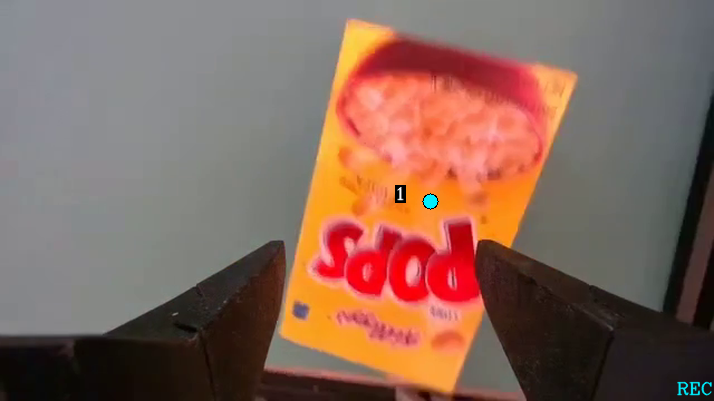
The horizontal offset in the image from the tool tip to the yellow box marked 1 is 0.6 inches right.
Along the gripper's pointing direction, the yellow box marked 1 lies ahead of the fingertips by 0.8 inches.
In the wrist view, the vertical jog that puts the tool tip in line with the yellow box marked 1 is 0.5 inches up.
